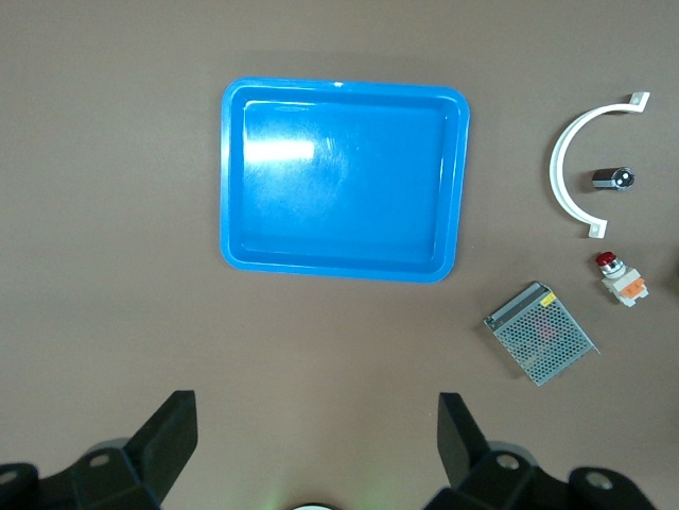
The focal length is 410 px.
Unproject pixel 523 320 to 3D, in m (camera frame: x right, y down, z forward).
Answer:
(0.258, 0.087, 0.584)

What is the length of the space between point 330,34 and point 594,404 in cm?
68.1

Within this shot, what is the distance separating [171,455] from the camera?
129 millimetres

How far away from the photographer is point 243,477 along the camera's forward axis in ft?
2.259

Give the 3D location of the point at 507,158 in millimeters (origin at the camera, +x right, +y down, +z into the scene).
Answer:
(234, -143, 581)

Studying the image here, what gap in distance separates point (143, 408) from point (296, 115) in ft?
1.736

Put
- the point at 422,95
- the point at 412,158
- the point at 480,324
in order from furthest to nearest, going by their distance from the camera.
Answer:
the point at 480,324, the point at 412,158, the point at 422,95

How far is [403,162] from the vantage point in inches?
23.08

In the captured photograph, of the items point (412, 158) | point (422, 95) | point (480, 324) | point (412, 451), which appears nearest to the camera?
point (422, 95)

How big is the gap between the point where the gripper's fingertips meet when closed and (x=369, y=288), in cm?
46.1

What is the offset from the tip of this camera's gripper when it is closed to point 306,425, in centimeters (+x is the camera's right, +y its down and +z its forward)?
(-5.0, 20.7, 50.2)

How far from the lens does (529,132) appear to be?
0.573 meters

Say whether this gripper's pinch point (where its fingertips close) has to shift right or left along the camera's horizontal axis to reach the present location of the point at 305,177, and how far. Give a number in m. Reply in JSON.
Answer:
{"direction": "left", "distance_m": 0.044}

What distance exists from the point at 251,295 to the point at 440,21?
0.472m

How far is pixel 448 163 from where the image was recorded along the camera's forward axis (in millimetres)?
572

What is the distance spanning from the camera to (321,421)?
2.180 ft

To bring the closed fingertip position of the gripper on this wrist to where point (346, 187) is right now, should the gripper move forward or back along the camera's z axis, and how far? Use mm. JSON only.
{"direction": "forward", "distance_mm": 432}

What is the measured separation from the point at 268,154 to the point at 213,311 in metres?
0.255

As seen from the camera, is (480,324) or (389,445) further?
(389,445)

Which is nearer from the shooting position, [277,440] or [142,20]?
[142,20]

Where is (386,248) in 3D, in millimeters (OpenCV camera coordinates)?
(65, -17, 609)

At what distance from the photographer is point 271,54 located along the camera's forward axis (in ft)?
1.869

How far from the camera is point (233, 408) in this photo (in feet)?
2.188

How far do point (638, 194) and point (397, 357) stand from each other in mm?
420

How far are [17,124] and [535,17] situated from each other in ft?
2.462

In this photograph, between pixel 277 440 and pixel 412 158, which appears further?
pixel 277 440

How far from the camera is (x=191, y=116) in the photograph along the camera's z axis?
0.589 meters
